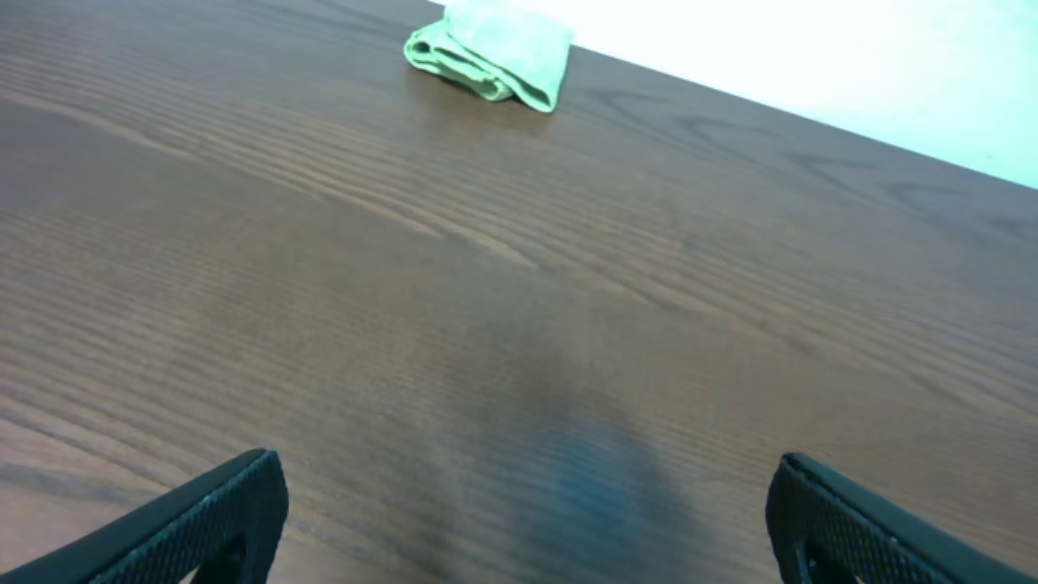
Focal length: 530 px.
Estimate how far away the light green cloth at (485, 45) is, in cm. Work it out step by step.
True span ≈ 11.7 cm
Edges: (431, 25), (561, 75)
Span in the image = √((561 - 431)² + (75 - 25)²) = 139 px
Distance from the camera = focal length · true span / span in the image = 530 · 11.7 / 139 = 44.6 cm
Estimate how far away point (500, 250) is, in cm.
32.6
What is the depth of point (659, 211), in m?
0.389
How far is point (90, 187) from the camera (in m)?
0.294
